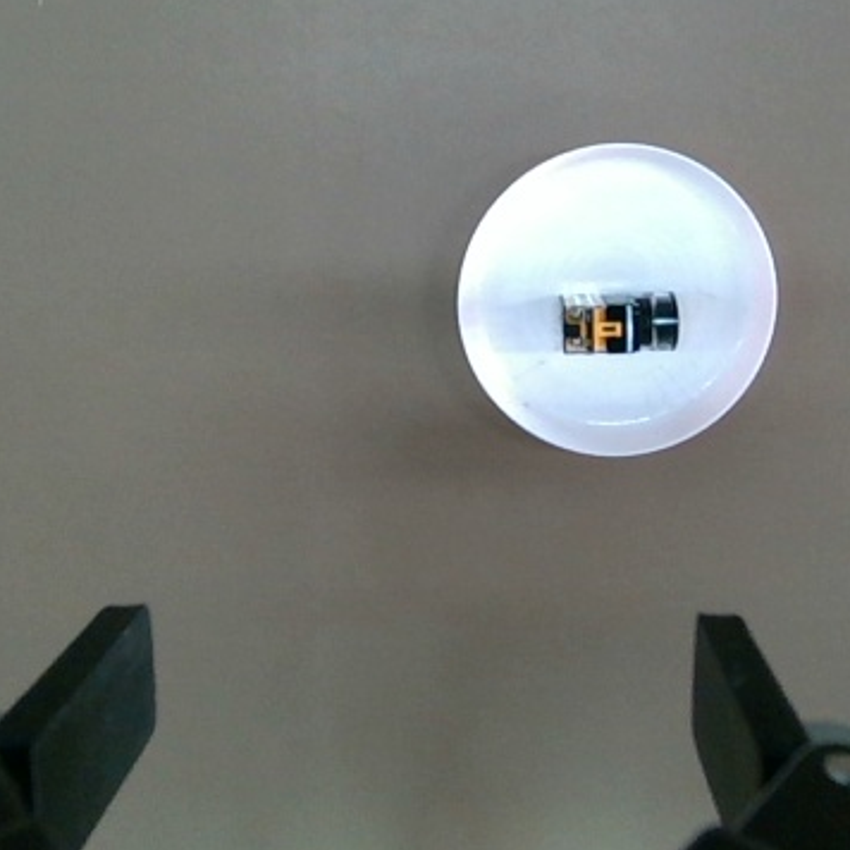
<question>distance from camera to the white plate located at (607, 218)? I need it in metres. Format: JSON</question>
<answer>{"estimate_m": 0.544}</answer>
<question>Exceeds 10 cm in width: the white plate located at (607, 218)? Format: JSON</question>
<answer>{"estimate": true}</answer>
